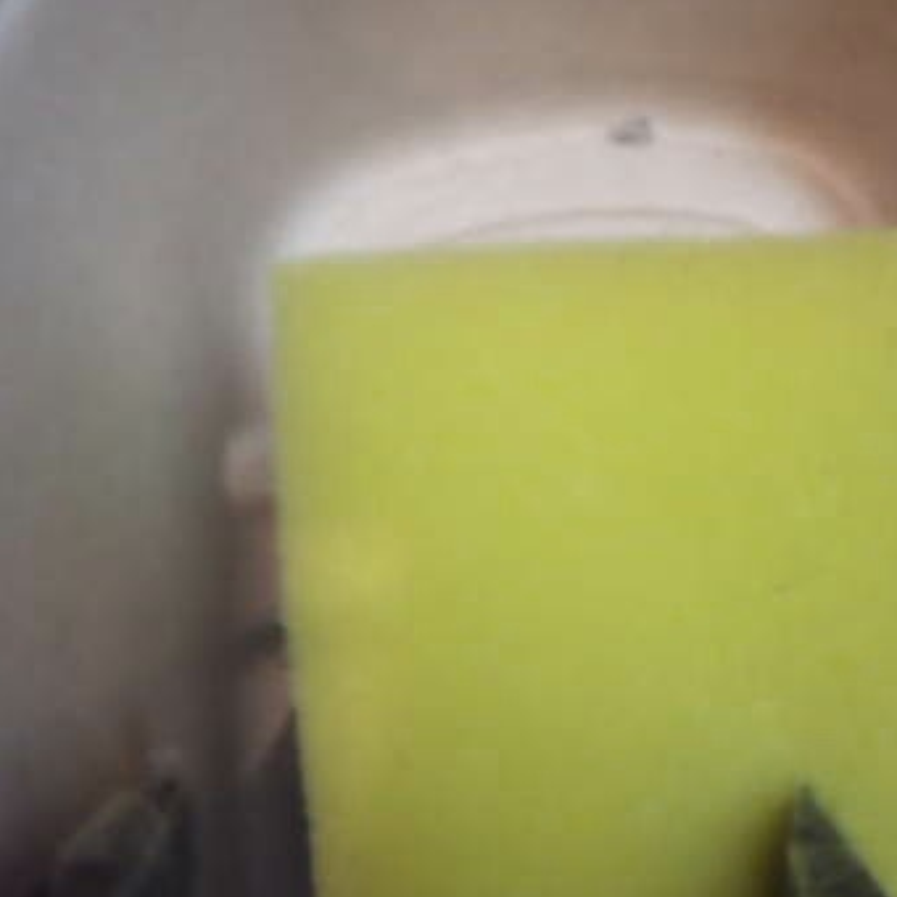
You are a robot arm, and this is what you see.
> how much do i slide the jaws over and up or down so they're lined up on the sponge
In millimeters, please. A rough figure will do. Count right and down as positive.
(15, -17)
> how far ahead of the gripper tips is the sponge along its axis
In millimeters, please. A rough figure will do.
13
